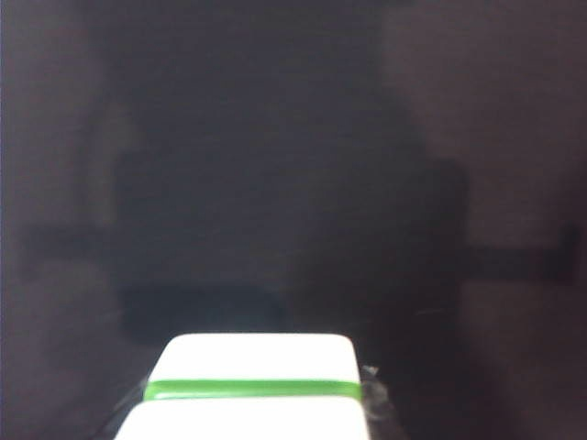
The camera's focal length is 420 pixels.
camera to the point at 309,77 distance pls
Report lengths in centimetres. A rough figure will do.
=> 14 cm.
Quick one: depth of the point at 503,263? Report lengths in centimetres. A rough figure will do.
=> 14 cm.
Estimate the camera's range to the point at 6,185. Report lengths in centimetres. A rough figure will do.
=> 15 cm.
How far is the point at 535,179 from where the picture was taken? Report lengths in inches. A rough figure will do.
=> 5 in.
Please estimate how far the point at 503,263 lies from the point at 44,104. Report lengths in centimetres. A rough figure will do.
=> 16 cm.
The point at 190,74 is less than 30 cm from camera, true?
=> Yes.
